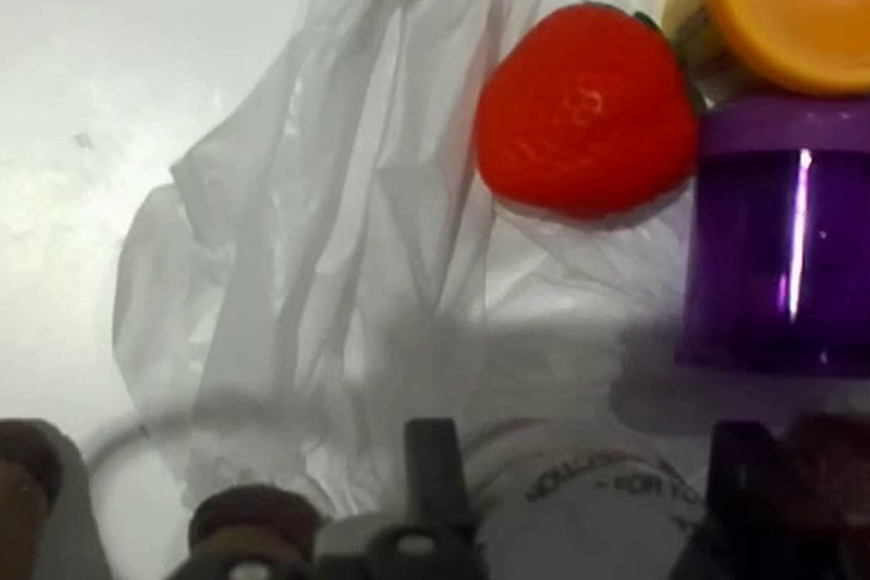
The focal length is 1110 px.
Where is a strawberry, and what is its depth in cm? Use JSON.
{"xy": [583, 113], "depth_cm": 22.3}
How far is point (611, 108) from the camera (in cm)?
22.2
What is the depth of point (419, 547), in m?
0.125
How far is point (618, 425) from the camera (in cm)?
26.3
